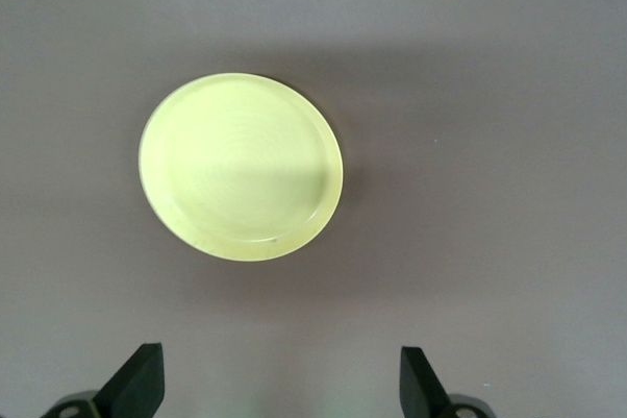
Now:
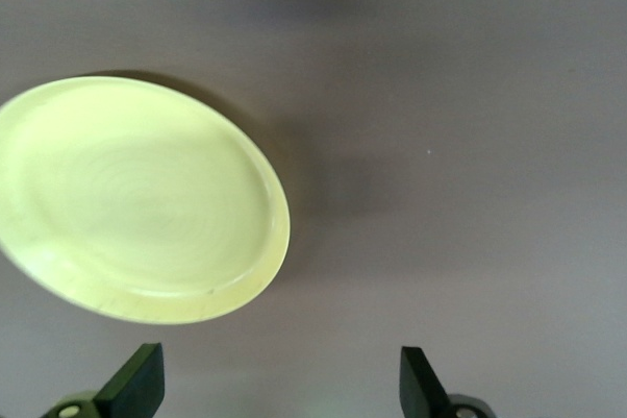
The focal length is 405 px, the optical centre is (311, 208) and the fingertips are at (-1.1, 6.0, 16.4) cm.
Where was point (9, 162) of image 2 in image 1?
[164, 128]
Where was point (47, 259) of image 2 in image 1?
[166, 203]
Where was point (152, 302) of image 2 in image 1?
[231, 245]
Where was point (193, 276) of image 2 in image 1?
[263, 227]
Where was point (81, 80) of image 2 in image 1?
[230, 76]
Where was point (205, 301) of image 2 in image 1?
[270, 247]
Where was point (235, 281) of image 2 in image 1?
[294, 231]
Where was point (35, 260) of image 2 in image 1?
[159, 202]
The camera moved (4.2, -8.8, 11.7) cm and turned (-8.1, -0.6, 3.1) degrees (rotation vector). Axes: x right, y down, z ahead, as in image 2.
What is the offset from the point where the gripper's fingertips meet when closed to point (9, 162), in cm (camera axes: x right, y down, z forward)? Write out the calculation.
Match in image 1: (164, 128)
Lens distortion: small
Corrected for the turn = (164, 128) rotated by (8.1, 0.6, -3.1) degrees = (158, 75)
Disparity in x = 158 - 9 = 149 px
Pixels from centre = 158 - 311 = -153 px
Depth = (focal length * move right - pixels from centre * move ahead) / disparity = (405 * 4.2 - (-153) * 11.7) / 149 = (1701 - (-1790.1)) / 149 = 3491.1 / 149 = 23.4 cm
Right of the camera ~ -17.7 cm
Down from the camera ~ -2.7 cm
Offset = (right, down, depth) - fingertips = (-17.7, -2.7, 23.4) - (-1.1, 6.0, 16.4) = (-16.6, -8.7, 7.0) cm
Would the fingertips close on that exact spot? no
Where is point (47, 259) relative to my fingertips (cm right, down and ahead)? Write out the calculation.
Match in image 1: (166, 203)
Lens distortion: small
Corrected for the turn = (166, 203) rotated by (8.1, 0.6, -3.1) degrees = (168, 153)
Disparity in x = 168 - 47 = 121 px
Pixels from centre = 168 - 311 = -143 px
Depth = (focal length * move right - pixels from centre * move ahead) / disparity = (405 * 4.2 - (-143) * 11.7) / 121 = (1701 - (-1673.1)) / 121 = 3374.1 / 121 = 27.9 cm
Right of the camera ~ -18.5 cm
Down from the camera ~ 3.6 cm
Offset = (right, down, depth) - fingertips = (-18.5, 3.6, 27.9) - (-1.1, 6.0, 16.4) = (-17.4, -2.4, 11.5) cm
Would the fingertips close on that exact spot? no
